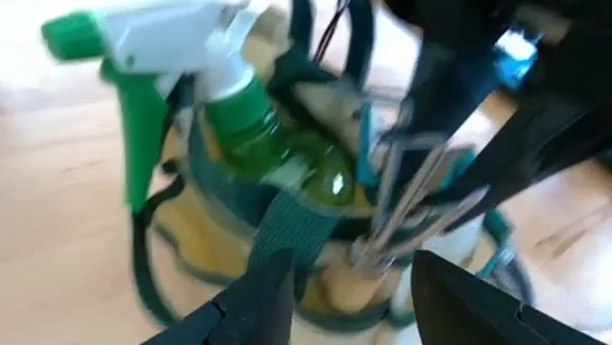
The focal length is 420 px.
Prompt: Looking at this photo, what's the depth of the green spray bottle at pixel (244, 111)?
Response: 18.5 centimeters

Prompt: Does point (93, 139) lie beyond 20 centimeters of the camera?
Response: yes

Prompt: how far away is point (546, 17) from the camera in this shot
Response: 15.1 centimeters

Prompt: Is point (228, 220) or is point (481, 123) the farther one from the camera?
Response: point (481, 123)

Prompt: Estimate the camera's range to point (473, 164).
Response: 14.2 centimeters

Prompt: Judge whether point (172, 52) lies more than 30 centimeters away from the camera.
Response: no

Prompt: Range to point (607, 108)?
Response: 14.1 centimeters

